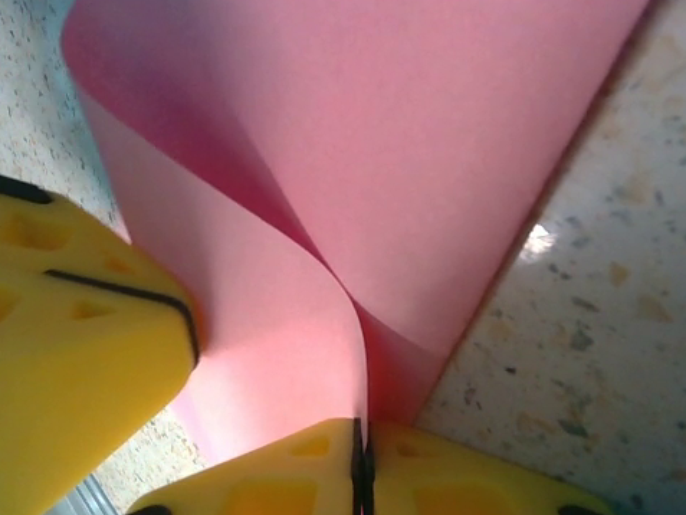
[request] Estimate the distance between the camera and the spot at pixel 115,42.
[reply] 116 mm
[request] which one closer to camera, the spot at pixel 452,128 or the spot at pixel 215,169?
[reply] the spot at pixel 452,128
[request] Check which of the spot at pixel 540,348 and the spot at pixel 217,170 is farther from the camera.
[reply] the spot at pixel 217,170
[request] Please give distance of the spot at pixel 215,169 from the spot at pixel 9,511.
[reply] 60 mm
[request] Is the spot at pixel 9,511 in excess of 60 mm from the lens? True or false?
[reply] true
